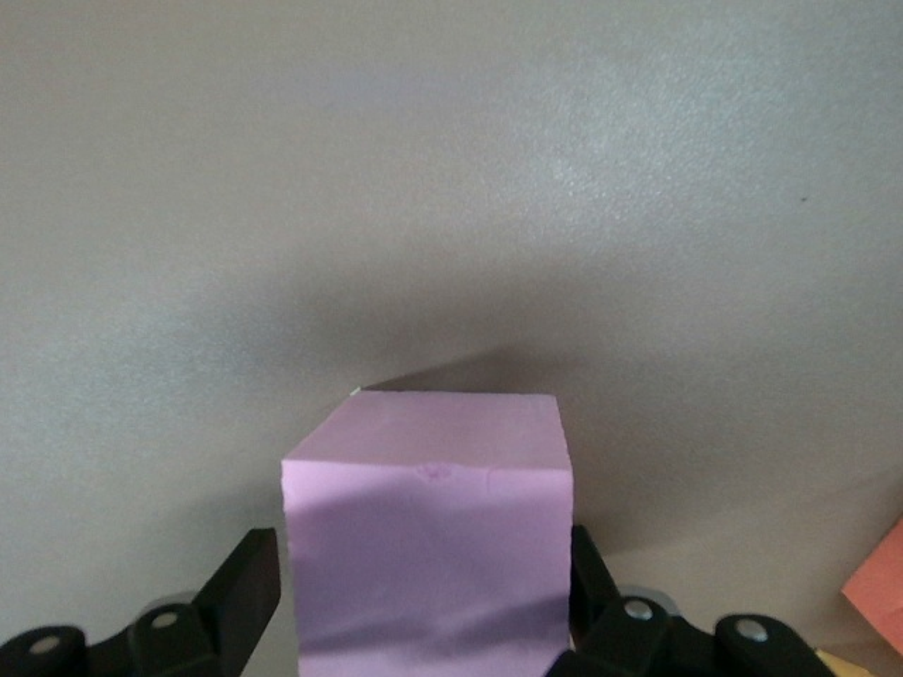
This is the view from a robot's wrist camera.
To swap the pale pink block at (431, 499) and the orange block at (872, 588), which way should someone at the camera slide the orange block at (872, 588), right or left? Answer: Left
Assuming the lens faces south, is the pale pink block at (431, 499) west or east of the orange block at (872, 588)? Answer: East
